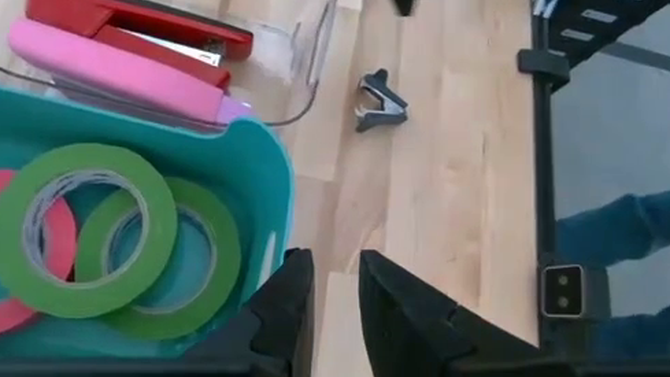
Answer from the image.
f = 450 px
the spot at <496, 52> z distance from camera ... 48.4 centimeters.
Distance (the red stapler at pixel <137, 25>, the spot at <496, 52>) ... 35.7 centimeters.
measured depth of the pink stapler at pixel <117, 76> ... 29.8 centimeters.
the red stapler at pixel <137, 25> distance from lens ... 35.0 centimeters.
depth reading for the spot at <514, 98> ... 47.2 centimeters.
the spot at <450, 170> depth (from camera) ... 42.6 centimeters.
